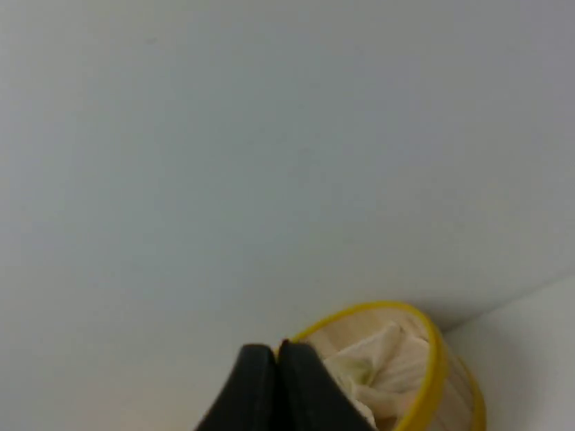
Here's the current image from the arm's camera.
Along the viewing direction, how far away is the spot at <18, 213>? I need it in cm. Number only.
69
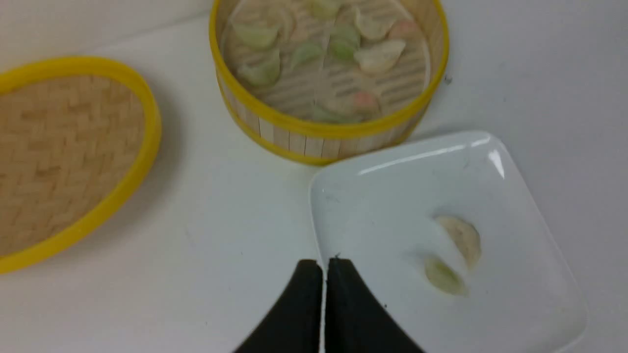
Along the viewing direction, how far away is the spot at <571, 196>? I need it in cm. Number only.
49
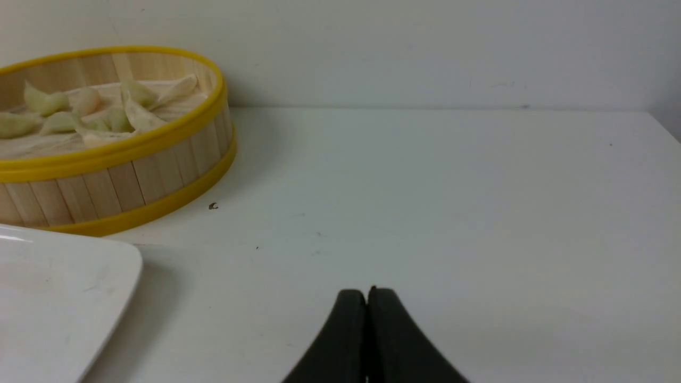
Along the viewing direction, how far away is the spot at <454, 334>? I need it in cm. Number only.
30
